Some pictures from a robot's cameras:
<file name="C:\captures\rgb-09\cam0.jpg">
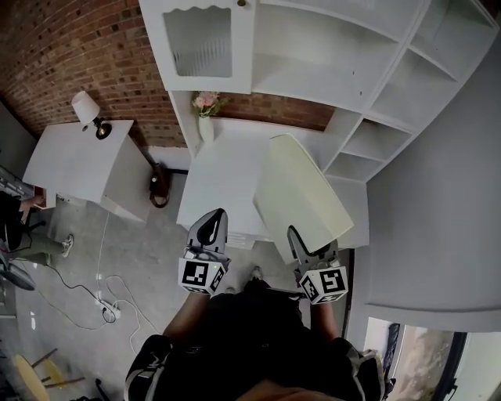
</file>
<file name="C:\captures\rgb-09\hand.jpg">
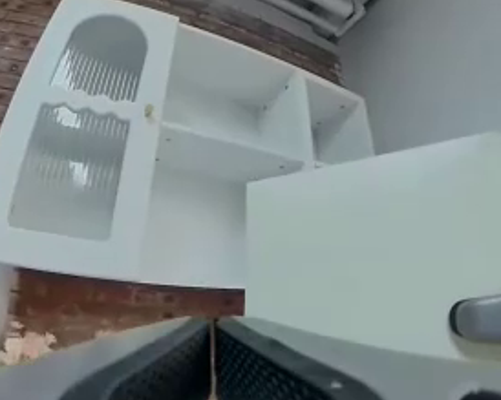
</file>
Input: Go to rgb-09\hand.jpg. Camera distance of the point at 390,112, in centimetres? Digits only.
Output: 124.6
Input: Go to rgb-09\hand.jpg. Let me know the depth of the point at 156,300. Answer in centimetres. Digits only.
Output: 74.3
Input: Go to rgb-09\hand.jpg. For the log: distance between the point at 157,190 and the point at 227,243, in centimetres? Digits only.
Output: 25.8
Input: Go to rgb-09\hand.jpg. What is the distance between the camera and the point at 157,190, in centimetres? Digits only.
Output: 74.6
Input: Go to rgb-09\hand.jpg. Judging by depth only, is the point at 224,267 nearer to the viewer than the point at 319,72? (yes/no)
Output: yes
